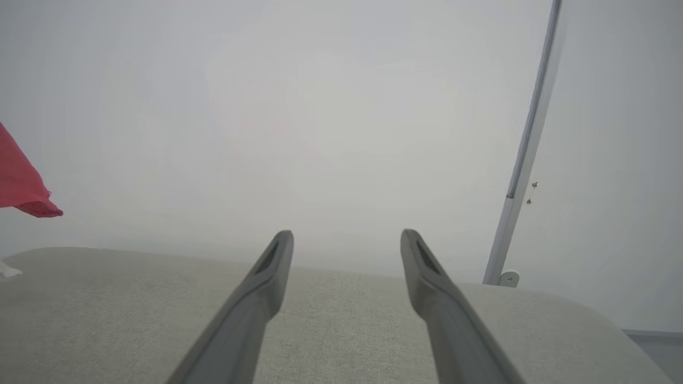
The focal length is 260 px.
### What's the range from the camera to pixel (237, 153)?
540 mm

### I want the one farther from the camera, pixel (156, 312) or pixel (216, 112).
Pixel (216, 112)

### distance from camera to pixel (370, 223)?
572 mm

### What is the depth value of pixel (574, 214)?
587 mm

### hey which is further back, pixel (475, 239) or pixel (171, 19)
Pixel (475, 239)

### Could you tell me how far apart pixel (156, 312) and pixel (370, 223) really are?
394 mm

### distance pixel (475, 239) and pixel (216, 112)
594 mm

